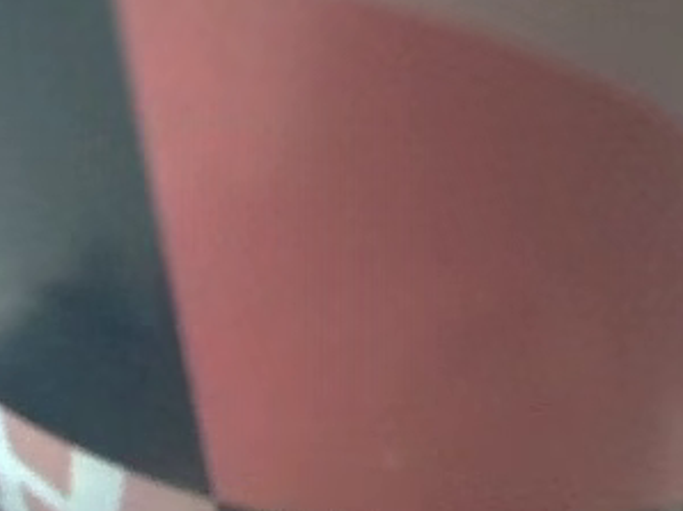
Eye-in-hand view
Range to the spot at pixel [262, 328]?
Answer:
0.048 m
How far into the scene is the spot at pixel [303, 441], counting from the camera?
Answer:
0.053 m
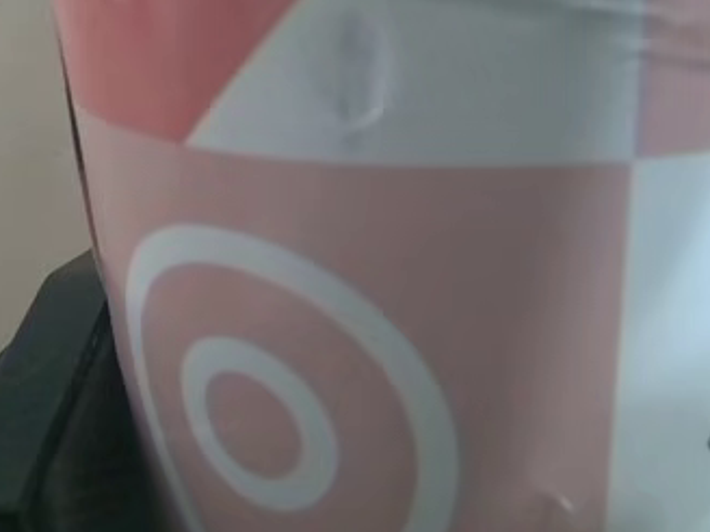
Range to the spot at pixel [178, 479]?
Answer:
0.063 m
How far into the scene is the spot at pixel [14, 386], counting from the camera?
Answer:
0.065 m
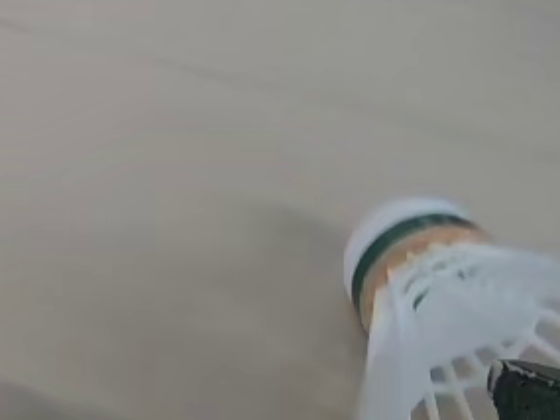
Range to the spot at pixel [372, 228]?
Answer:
0.141 m
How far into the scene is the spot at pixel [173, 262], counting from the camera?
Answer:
0.127 m
